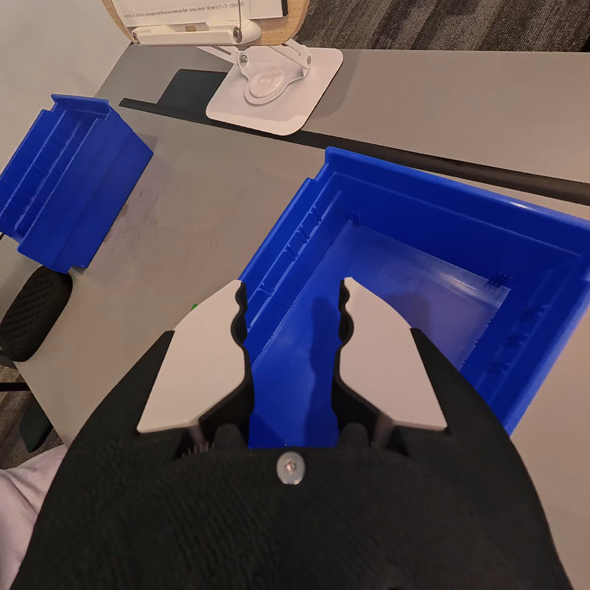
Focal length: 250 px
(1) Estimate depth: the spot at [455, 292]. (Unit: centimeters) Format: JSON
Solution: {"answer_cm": 25.2}
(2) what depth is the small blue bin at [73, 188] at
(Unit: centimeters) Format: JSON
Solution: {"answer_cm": 40.6}
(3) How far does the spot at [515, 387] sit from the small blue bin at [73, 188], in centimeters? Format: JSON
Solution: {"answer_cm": 60.4}
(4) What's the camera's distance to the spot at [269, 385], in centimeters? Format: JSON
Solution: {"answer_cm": 29.2}
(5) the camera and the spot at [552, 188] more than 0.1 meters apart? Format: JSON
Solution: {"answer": true}
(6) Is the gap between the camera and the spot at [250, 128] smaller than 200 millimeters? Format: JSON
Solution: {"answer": false}
